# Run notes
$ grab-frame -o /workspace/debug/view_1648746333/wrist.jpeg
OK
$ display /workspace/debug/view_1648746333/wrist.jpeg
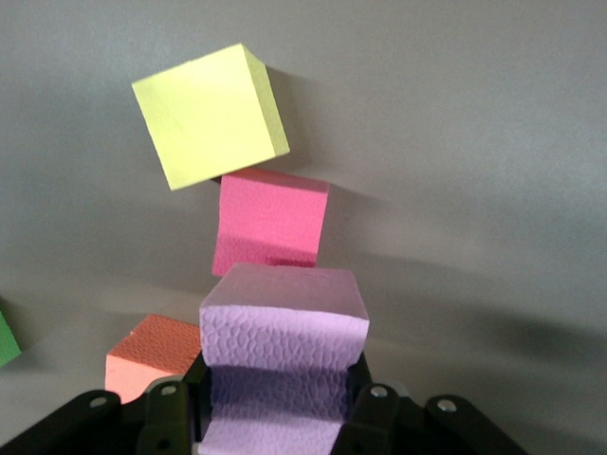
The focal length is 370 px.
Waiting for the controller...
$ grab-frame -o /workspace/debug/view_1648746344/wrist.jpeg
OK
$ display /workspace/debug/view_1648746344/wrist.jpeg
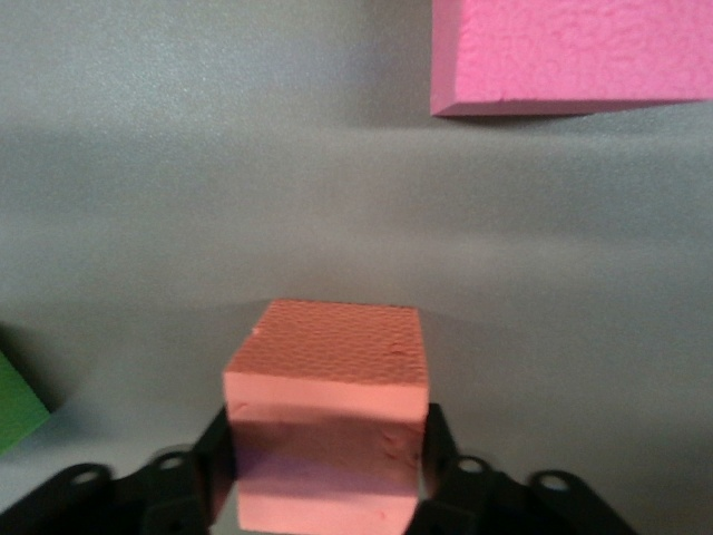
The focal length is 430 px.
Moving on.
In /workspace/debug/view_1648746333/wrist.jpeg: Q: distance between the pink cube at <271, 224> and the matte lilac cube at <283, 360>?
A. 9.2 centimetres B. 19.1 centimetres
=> A. 9.2 centimetres
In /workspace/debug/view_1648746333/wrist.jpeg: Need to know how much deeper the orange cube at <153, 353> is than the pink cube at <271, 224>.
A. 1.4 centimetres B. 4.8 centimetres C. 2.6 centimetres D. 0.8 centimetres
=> B. 4.8 centimetres
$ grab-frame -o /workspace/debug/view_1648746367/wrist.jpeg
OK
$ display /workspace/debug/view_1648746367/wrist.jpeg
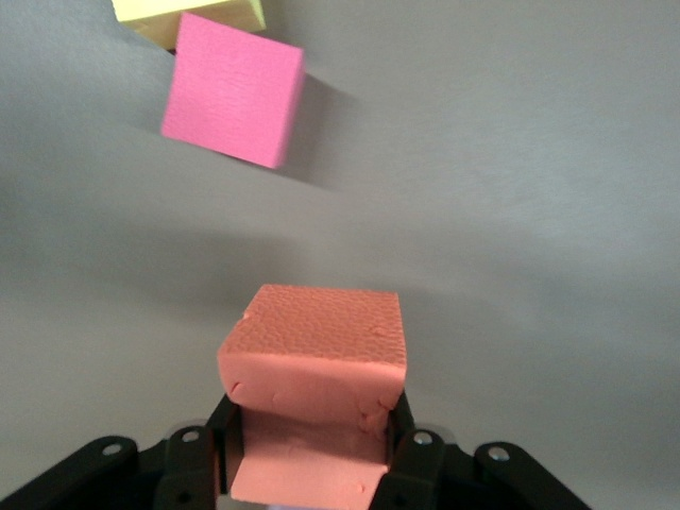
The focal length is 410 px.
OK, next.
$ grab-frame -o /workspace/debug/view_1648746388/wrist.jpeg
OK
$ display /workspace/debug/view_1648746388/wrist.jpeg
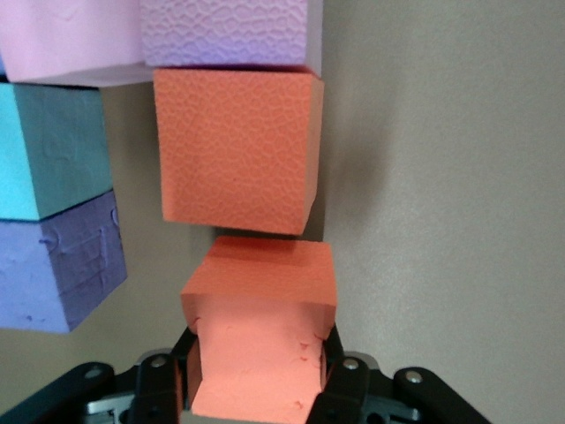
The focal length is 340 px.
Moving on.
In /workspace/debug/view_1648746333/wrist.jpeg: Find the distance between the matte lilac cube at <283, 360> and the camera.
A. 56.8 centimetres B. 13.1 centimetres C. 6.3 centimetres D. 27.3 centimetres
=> B. 13.1 centimetres
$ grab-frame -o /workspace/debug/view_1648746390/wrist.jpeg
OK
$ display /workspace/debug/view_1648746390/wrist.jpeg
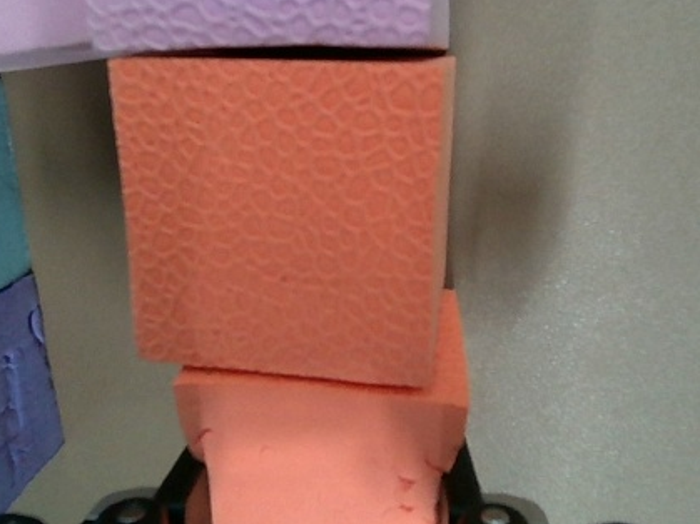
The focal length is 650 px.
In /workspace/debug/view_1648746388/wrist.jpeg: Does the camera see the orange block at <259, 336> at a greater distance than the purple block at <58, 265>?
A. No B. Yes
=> A. No
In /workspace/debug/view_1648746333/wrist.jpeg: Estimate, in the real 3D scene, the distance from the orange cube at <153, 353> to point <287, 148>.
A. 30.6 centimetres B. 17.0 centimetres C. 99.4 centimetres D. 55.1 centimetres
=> B. 17.0 centimetres
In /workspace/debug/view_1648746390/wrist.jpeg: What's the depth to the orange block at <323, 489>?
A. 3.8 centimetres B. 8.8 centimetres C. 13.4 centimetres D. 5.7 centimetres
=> C. 13.4 centimetres
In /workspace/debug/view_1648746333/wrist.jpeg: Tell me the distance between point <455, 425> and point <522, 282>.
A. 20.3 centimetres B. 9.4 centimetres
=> A. 20.3 centimetres
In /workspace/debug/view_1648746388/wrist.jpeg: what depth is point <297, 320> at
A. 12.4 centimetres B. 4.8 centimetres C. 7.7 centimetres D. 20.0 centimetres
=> A. 12.4 centimetres
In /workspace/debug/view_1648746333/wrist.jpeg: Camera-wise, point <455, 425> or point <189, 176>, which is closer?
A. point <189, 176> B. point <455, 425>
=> B. point <455, 425>
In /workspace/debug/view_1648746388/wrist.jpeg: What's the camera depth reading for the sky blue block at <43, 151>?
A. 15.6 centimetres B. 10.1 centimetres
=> A. 15.6 centimetres
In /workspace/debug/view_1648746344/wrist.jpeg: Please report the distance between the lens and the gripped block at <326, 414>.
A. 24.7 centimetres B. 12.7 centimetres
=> B. 12.7 centimetres
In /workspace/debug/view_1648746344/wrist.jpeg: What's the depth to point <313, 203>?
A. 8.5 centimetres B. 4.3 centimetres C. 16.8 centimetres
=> C. 16.8 centimetres
